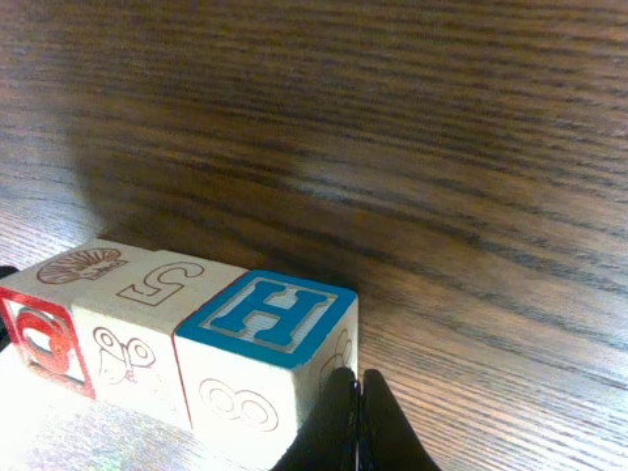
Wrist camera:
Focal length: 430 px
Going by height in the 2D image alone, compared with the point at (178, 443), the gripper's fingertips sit higher.
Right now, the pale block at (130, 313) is 5.3 cm from the gripper tips.
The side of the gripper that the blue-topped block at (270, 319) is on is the left.
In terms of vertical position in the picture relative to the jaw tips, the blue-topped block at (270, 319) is further up.
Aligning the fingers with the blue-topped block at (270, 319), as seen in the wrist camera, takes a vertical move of 1.6 cm up.
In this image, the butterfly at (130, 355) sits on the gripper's left.
